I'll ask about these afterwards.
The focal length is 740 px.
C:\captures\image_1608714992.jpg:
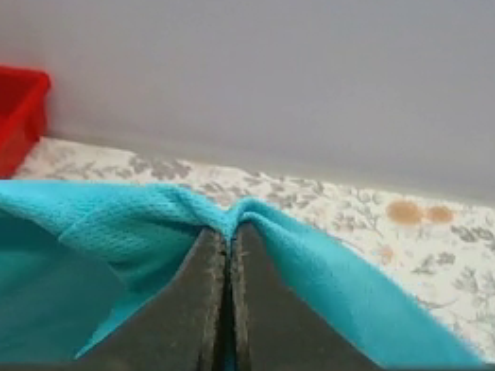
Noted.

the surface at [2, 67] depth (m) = 0.944
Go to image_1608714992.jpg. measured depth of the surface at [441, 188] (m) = 0.894
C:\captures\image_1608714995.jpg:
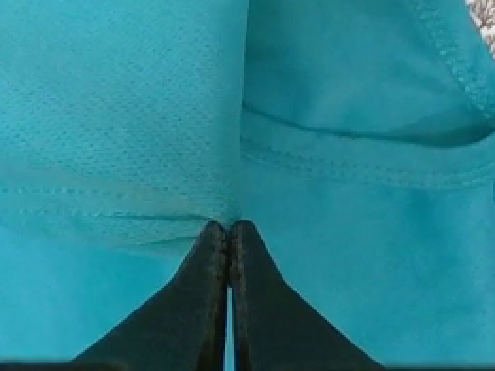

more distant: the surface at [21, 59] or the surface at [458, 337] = surface at [458, 337]
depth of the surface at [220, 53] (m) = 0.159
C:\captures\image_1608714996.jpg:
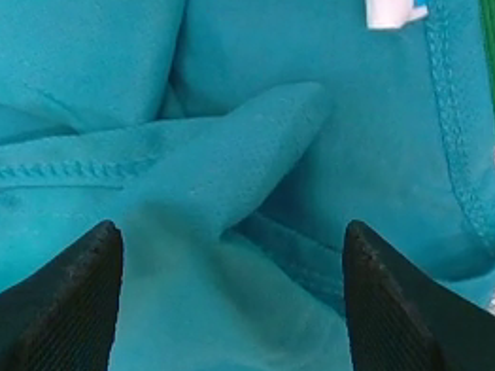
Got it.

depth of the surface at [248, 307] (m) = 0.176
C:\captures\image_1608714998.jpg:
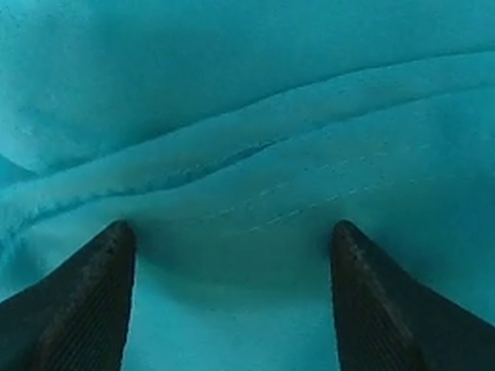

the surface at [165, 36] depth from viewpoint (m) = 0.137
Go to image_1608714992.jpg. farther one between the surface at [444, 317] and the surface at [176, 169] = surface at [176, 169]
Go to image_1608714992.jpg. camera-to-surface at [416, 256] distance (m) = 0.814
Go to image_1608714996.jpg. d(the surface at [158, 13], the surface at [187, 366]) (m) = 0.084
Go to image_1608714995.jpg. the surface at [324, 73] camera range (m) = 0.209
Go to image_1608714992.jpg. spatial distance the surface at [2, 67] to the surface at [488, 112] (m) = 0.598
